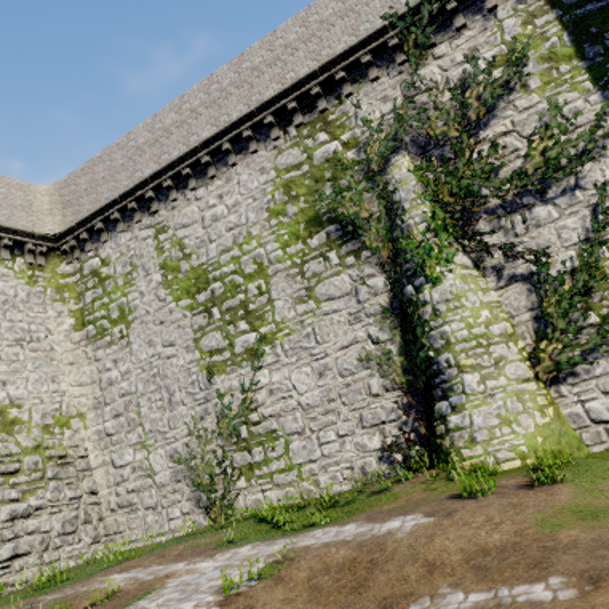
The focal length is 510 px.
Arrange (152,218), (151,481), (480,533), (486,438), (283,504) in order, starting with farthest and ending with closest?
1. (152,218)
2. (151,481)
3. (283,504)
4. (486,438)
5. (480,533)

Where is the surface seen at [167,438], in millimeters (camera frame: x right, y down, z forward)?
(-4980, 4836, 19270)

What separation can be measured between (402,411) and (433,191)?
6492mm

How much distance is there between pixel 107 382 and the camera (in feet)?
69.2

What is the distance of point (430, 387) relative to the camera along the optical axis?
14.3 meters

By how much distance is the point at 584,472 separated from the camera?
10302mm

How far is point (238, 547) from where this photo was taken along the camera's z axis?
12560 millimetres

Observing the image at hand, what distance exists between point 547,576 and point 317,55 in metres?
16.1

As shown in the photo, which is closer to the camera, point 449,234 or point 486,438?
point 486,438

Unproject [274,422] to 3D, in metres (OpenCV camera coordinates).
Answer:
(-0.96, 3.81, 17.07)

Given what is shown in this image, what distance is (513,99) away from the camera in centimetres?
1408

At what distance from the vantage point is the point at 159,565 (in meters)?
13.3

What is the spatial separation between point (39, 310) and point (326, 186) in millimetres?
13292

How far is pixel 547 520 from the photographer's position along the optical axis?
839cm

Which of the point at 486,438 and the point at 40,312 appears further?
the point at 40,312

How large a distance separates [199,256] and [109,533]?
1087 centimetres

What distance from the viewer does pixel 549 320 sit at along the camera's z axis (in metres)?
12.9

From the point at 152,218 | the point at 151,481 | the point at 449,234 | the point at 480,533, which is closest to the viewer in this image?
the point at 480,533

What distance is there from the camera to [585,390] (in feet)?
41.5

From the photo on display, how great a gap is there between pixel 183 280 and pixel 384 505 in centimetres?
1138

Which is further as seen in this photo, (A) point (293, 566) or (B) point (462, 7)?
(B) point (462, 7)

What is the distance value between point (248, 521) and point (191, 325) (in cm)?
725

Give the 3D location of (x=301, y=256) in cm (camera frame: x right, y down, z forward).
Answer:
(-8, -166, 1714)
